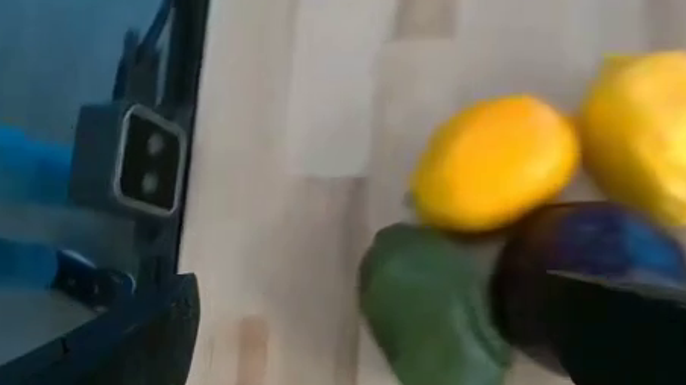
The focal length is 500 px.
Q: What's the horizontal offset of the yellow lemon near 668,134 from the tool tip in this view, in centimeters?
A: Right by 10.7 cm
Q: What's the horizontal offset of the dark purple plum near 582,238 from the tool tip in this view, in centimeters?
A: Right by 7.5 cm
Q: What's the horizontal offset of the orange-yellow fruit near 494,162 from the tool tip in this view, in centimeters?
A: Right by 5.0 cm
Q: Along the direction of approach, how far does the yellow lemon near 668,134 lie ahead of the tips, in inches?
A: Around 2.8 in
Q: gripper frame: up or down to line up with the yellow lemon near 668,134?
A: Up
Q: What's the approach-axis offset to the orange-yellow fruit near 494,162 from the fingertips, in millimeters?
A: Around 76 mm
